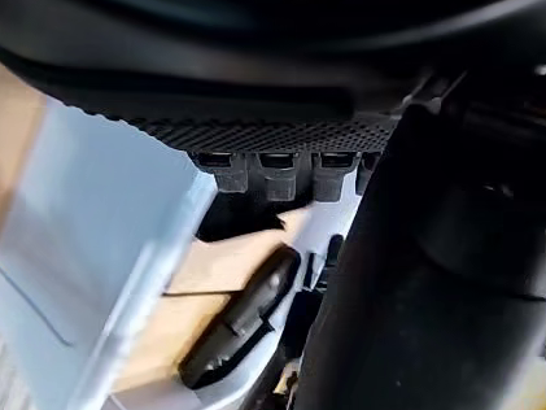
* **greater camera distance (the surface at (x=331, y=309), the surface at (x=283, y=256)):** the surface at (x=283, y=256)
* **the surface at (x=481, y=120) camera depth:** 54 mm
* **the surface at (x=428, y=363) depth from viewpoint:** 61 mm
